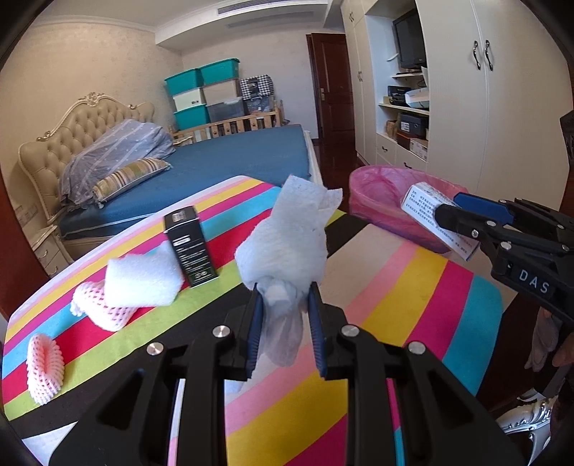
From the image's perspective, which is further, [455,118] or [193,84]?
[193,84]

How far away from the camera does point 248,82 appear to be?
2630mm

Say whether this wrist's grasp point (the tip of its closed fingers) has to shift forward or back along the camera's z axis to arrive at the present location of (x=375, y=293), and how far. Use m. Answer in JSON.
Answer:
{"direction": "forward", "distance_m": 0.087}

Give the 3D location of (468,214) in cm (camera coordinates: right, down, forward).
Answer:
(12.4, -1.5, 11.3)

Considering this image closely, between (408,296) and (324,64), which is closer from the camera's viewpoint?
(408,296)

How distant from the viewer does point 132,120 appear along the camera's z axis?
1.596 metres

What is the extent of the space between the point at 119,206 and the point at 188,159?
66.3cm

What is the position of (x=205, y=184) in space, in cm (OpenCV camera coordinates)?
(-36.8, -23.7, 94.9)

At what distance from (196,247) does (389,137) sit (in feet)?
6.357

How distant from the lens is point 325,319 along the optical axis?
82 millimetres

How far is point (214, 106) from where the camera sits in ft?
9.318

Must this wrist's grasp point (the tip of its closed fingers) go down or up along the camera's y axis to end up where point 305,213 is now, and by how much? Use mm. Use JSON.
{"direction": "up", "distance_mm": 48}

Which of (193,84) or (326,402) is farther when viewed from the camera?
(193,84)

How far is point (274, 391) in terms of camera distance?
5.78 inches

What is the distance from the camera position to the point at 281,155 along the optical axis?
1162mm

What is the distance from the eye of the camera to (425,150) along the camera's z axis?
105.0cm

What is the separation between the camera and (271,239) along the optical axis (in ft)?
0.405

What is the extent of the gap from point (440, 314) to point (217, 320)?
0.763ft

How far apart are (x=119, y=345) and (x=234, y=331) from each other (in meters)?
0.223

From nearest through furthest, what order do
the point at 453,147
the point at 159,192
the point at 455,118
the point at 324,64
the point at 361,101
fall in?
the point at 455,118 < the point at 453,147 < the point at 159,192 < the point at 361,101 < the point at 324,64

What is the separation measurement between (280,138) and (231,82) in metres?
2.001

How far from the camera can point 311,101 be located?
11.445 ft

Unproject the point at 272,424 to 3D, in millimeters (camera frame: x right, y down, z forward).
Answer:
(-10, 144, 123)

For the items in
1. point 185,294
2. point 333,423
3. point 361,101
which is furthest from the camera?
point 361,101

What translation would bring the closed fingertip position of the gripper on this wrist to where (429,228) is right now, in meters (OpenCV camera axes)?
(0.115, -0.041, 0.019)

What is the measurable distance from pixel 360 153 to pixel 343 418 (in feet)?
9.705

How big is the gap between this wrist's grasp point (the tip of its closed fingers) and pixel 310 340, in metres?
0.083
